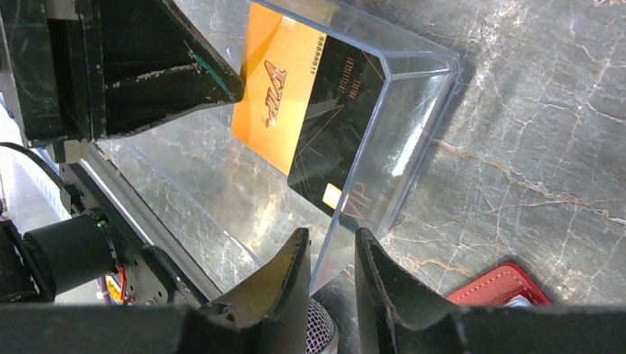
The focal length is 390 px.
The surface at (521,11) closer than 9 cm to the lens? nope
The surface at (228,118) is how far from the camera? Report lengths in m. It's about 0.243 m away.
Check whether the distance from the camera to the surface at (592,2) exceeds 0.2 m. nope
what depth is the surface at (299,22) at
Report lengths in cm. It's roughly 17.3 cm from the lens.
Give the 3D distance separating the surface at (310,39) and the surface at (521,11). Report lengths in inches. It comes to 3.3 in.
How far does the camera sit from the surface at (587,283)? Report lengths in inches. That's 5.3 in.
